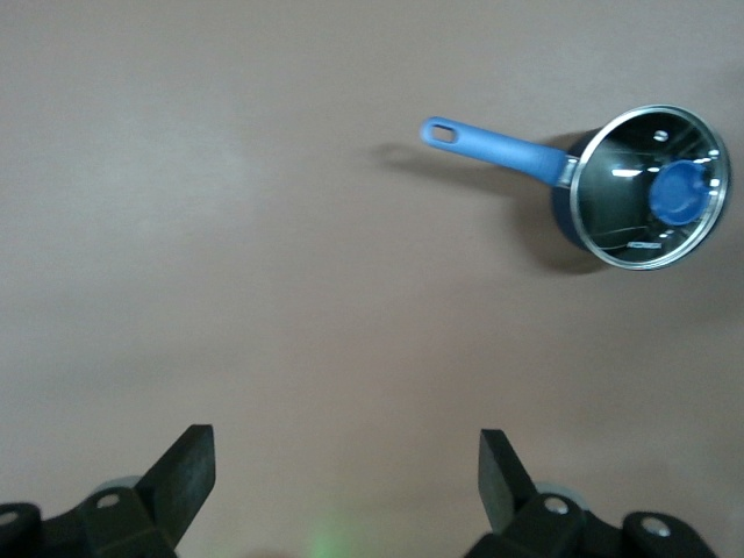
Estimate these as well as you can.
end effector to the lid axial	28.2 centimeters
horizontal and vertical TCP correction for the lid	28.0 centimeters right and 13.4 centimeters up
